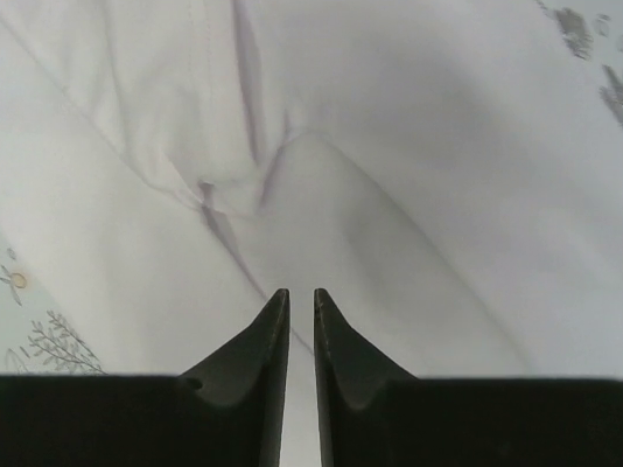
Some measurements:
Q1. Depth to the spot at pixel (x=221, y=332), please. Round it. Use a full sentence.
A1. Relative to the camera, the spot at pixel (x=221, y=332) sits at a depth of 22 centimetres.

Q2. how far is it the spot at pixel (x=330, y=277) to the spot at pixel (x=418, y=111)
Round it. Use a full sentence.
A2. The spot at pixel (x=330, y=277) and the spot at pixel (x=418, y=111) sit about 8 centimetres from each other.

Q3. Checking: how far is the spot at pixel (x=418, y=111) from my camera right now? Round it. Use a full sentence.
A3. From where the picture was taken, the spot at pixel (x=418, y=111) is about 18 centimetres away.

